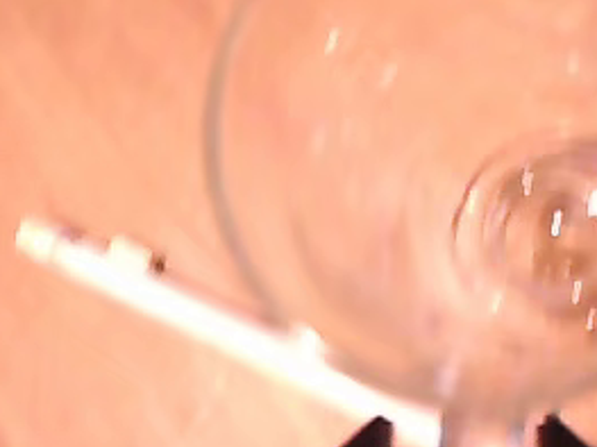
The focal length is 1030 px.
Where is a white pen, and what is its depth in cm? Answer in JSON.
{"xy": [119, 271], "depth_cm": 23.5}
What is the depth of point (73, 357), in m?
0.24
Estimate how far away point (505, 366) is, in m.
0.22
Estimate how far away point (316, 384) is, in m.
0.22
